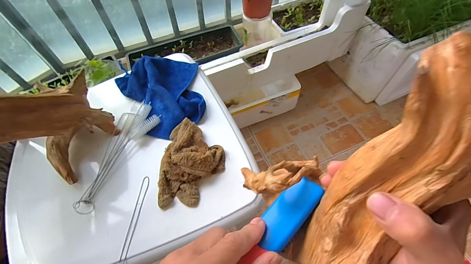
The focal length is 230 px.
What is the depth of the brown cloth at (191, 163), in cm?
40.2
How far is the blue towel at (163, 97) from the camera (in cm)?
48.4
